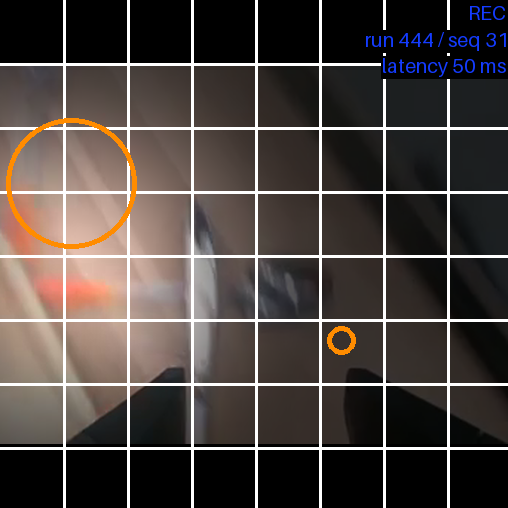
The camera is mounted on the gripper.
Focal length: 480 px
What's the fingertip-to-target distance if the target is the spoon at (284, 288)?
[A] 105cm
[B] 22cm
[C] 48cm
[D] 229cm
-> B
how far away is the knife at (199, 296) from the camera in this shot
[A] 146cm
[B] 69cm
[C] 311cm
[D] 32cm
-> D
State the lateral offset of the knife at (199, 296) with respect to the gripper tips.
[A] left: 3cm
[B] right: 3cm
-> A
